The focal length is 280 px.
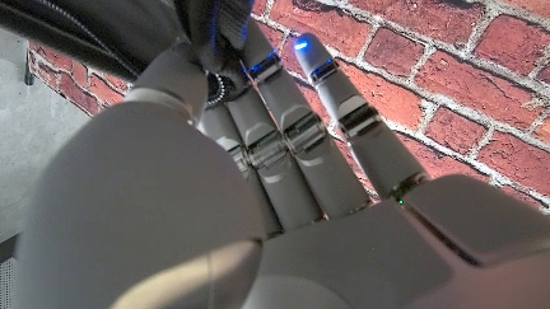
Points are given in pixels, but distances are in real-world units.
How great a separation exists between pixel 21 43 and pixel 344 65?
954 millimetres

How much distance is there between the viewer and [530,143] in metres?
0.453

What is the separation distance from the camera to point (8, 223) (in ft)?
3.640

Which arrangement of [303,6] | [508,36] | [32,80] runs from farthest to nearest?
[32,80], [303,6], [508,36]

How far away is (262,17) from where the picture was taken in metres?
0.539

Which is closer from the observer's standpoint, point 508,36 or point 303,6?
point 508,36

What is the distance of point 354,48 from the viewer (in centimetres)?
49.5

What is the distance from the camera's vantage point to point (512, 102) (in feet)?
1.451

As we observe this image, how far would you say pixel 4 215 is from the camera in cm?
107.7

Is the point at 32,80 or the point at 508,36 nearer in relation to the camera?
the point at 508,36

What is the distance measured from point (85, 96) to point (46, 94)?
33.4cm

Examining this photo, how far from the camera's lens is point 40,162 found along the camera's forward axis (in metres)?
1.095

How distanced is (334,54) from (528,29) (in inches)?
10.78

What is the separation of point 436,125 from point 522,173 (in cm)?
15.0

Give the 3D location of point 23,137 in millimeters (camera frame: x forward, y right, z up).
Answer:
(986, -888, 54)

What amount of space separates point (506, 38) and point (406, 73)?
0.134 m

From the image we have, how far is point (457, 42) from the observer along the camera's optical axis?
0.439 metres

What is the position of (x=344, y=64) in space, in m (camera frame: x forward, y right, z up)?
(0.511, 0.125, 0.150)

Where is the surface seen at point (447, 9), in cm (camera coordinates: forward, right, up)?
(42.8, 25.9, 20.1)

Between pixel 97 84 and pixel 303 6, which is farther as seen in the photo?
pixel 97 84

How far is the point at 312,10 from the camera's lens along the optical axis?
0.501 m

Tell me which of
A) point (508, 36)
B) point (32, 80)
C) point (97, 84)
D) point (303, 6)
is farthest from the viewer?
point (32, 80)
